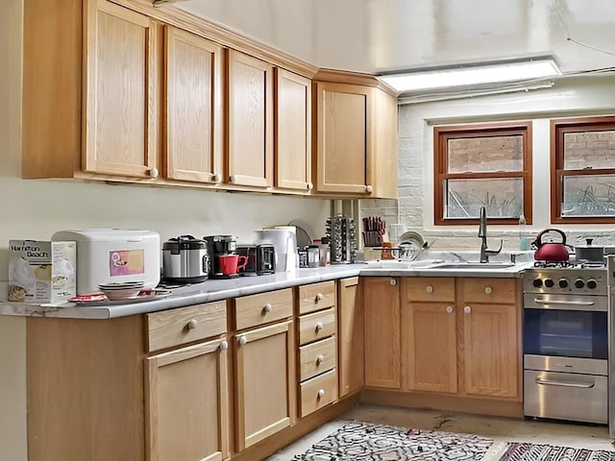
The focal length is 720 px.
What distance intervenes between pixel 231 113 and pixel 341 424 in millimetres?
1874

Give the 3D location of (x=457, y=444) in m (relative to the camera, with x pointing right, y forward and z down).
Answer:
(0.78, 3.74, 1.11)

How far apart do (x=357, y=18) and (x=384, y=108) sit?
1598mm

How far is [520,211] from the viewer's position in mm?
5078

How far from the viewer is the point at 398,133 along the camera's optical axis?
5391 millimetres

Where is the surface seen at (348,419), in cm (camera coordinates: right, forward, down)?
(24, 427, 112)

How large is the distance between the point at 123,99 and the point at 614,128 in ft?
11.0

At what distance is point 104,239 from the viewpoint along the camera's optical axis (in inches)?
112

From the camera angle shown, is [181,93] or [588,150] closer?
[181,93]

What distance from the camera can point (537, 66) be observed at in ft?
14.6

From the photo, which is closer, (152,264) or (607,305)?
(152,264)

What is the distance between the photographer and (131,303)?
2611 mm

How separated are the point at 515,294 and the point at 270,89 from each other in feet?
6.05

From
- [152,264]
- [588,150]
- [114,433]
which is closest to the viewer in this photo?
[114,433]

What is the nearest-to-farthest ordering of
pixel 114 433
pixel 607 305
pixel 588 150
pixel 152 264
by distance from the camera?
pixel 114 433, pixel 152 264, pixel 607 305, pixel 588 150

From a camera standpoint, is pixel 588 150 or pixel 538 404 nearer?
pixel 538 404

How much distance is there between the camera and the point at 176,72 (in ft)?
11.1

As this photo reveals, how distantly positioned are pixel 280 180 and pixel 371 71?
103 centimetres

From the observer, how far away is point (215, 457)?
3.03 metres

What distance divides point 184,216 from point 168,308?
3.97 feet

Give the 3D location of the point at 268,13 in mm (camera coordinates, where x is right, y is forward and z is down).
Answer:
(-185, 3416, -1029)

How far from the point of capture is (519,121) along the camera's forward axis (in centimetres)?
506

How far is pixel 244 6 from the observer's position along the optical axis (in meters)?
3.29
